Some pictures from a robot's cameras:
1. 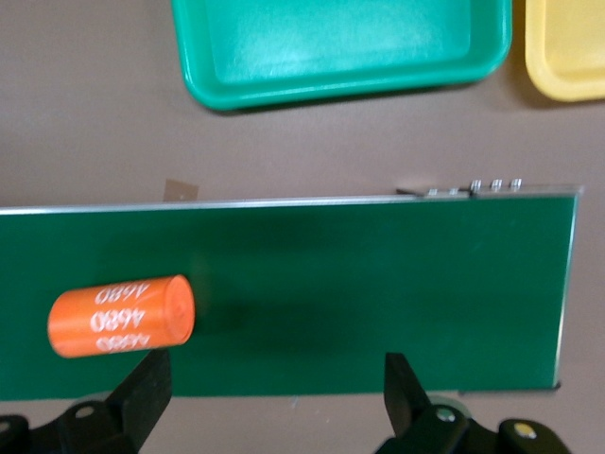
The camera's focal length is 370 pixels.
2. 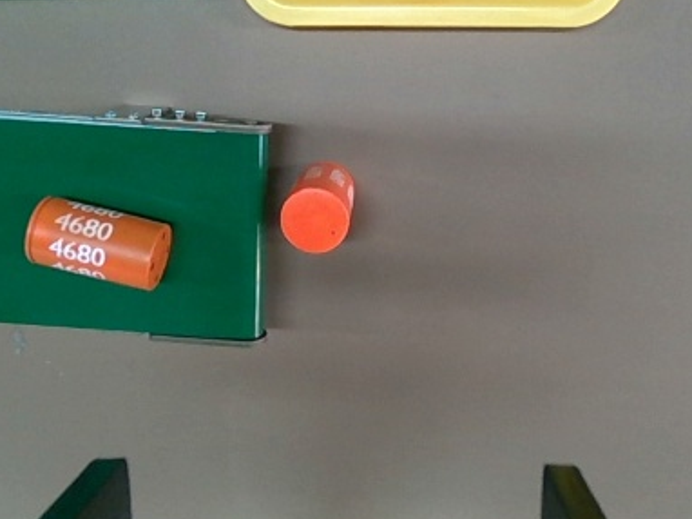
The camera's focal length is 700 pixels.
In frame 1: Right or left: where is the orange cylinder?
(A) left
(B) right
A

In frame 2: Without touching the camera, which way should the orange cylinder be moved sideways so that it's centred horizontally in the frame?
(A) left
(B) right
B

